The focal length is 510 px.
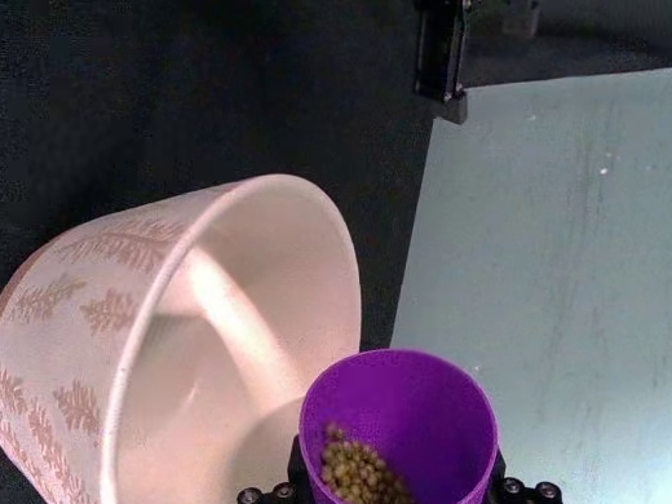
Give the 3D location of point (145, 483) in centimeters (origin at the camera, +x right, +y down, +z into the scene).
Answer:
(-7.1, 8.7, 19.1)

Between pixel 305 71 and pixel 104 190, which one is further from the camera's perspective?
pixel 305 71

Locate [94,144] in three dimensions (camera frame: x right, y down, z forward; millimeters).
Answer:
(-86, -39, 187)

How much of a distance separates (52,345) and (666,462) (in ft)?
2.415

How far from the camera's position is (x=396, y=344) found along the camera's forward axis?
80.4 centimetres

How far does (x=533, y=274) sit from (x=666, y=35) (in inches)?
14.32

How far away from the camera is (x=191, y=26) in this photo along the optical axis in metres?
0.224

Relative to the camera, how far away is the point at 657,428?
63.3 centimetres

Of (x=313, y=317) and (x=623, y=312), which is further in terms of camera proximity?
(x=623, y=312)

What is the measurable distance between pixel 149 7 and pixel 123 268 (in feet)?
0.410

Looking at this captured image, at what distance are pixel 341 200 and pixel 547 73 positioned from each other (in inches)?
19.78

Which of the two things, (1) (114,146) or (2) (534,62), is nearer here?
(1) (114,146)

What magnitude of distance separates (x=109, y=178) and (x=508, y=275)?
0.665m

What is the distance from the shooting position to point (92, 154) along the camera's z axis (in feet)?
0.610

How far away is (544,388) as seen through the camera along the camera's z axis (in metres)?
0.699

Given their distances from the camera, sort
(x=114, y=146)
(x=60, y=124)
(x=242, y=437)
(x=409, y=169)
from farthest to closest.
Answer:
(x=409, y=169)
(x=242, y=437)
(x=114, y=146)
(x=60, y=124)

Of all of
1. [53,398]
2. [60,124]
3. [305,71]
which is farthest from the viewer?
[305,71]

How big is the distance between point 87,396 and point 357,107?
0.312 m

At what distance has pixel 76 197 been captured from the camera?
0.599ft

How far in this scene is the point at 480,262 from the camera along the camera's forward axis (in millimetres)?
781

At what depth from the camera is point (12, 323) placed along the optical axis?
15.0 cm

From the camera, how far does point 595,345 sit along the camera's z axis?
0.687 metres

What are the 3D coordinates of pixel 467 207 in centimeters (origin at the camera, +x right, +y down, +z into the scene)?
(21.2, -7.2, 81.4)
